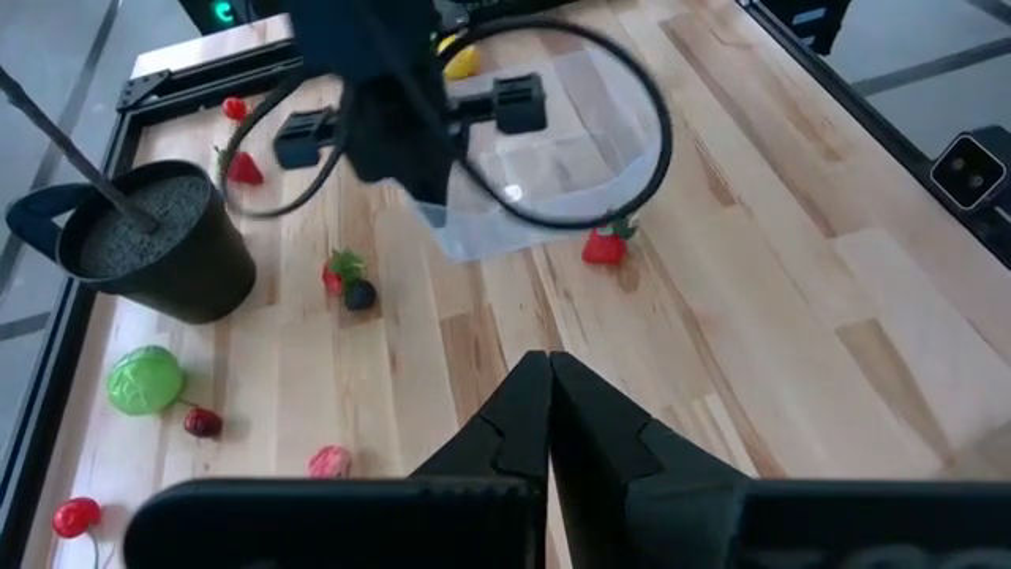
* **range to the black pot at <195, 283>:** 39.0 cm
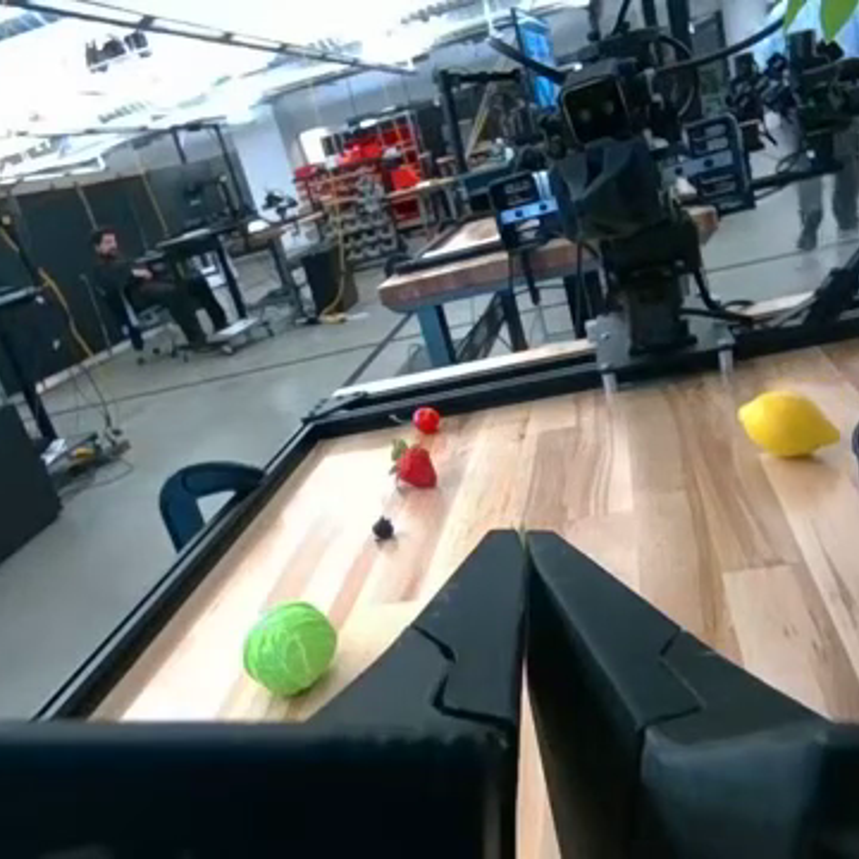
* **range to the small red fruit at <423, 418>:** 72.6 cm
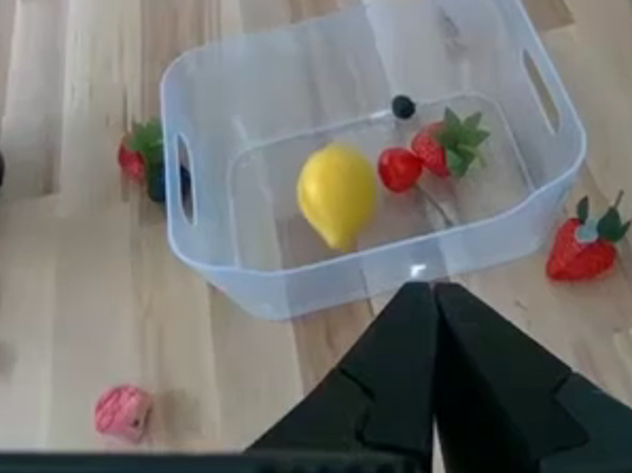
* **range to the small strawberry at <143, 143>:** 40.7 cm
